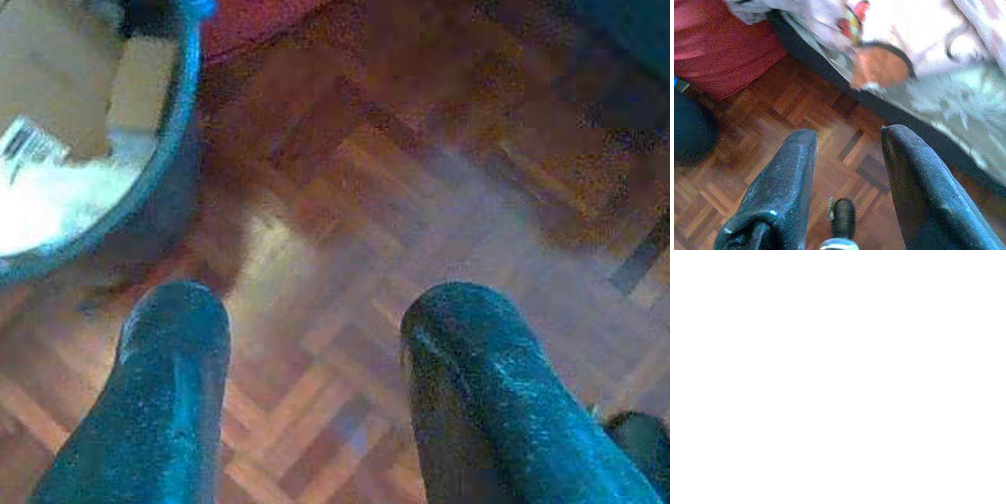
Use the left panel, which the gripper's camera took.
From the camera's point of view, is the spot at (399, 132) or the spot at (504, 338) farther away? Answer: The spot at (399, 132).
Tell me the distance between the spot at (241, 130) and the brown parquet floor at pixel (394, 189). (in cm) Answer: 16.4 cm.
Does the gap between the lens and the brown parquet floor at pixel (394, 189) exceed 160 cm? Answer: No.
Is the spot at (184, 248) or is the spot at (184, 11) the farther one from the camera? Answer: The spot at (184, 248).
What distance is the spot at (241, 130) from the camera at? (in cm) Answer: 66.5 cm.
